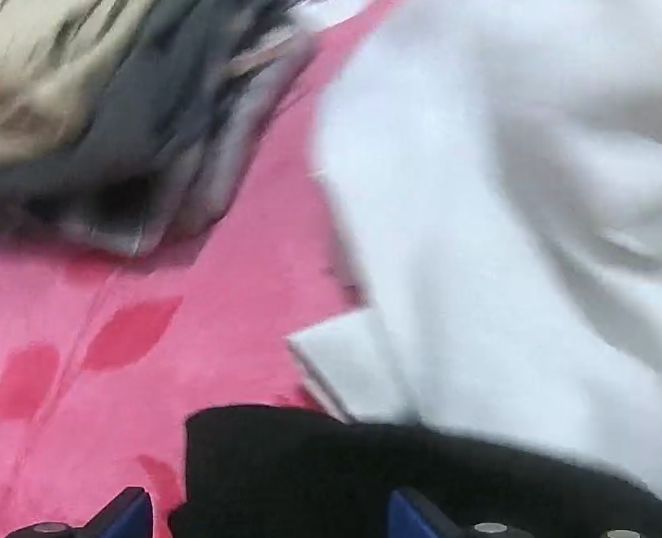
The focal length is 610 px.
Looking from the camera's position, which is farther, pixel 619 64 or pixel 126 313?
pixel 126 313

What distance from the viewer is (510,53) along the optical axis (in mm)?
188

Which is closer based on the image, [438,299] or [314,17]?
[438,299]

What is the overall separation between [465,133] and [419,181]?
25mm

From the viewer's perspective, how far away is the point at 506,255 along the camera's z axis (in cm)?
19.2

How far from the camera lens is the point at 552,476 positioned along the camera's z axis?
0.444 ft

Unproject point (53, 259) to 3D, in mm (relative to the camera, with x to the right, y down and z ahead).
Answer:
(-168, -10, 346)

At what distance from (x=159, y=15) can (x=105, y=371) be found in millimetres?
187

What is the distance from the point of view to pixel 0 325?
1.031 feet

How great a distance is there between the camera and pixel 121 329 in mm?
293

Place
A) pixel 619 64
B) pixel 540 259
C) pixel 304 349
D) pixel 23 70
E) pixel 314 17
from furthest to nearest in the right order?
pixel 314 17 > pixel 23 70 > pixel 304 349 > pixel 540 259 > pixel 619 64

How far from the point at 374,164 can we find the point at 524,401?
12.0 cm

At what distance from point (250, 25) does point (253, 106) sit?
0.054 metres

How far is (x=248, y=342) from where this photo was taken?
0.274m

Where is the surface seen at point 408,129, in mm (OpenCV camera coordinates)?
(32, -57, 243)

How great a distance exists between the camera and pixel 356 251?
0.753 ft

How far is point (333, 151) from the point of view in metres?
0.258

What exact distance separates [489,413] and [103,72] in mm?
241

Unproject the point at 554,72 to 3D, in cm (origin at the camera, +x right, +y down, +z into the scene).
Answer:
(6.8, -6.1, 17.0)

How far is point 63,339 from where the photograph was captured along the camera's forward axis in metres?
0.295

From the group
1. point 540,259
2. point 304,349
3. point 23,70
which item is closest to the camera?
point 540,259

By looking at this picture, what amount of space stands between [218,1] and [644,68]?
0.862 ft

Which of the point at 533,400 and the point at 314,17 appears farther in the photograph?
the point at 314,17
